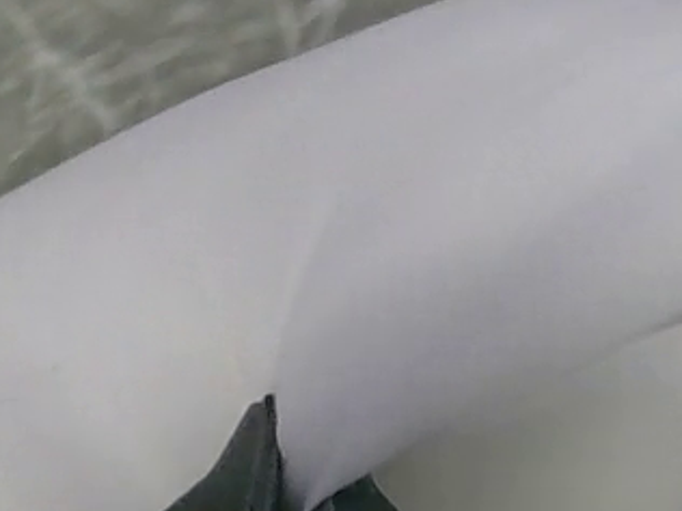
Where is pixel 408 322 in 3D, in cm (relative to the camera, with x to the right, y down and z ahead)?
(1.2, 1.2, 14.4)

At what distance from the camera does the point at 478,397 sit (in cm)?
13.8

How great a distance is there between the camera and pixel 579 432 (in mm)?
143

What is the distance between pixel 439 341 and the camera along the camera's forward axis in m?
0.141

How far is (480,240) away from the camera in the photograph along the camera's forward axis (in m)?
0.148

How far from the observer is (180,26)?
1.481 feet

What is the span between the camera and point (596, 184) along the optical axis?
14.9 centimetres

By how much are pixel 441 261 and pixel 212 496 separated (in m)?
0.065

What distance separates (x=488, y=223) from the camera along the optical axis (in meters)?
0.149

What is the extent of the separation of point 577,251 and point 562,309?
11 mm

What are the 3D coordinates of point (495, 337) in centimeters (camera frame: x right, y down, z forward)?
(2.6, 1.4, 14.0)

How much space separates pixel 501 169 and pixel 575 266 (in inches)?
0.89

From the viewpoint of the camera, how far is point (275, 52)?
461 millimetres

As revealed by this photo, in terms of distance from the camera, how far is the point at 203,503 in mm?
97

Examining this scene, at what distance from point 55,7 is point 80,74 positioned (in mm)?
37

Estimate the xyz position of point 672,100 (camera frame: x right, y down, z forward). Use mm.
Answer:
(60, -28, 155)

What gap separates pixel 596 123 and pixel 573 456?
60 mm
